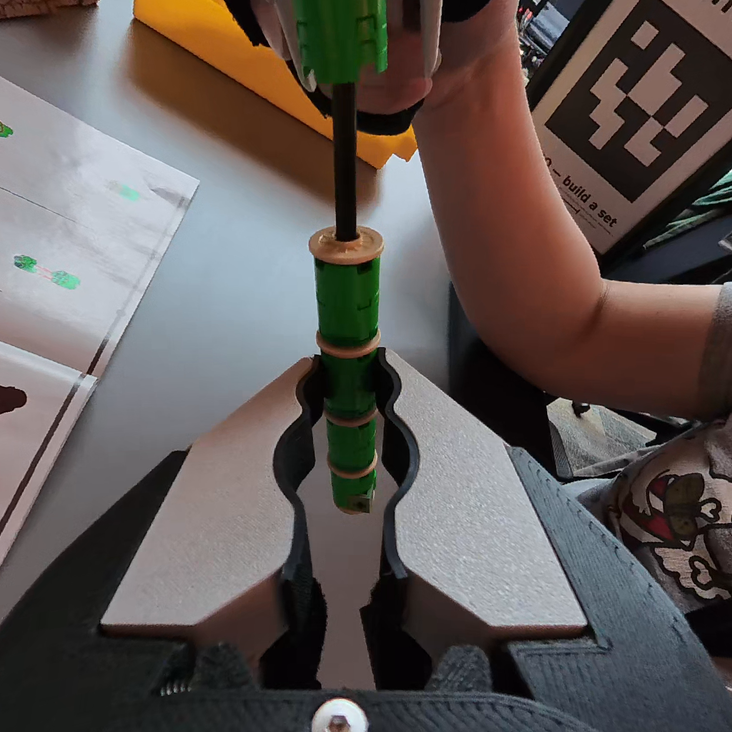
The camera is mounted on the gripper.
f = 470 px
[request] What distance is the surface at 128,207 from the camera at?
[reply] Measured from the camera, the surface at 128,207 is 307 mm away.
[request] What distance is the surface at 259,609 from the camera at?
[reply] Measured from the camera, the surface at 259,609 is 66 mm away.
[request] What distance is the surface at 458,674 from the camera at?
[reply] Measured from the camera, the surface at 458,674 is 55 mm away.
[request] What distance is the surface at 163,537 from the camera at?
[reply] Measured from the camera, the surface at 163,537 is 74 mm away.
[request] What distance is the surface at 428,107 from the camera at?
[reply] Measured from the camera, the surface at 428,107 is 265 mm away.
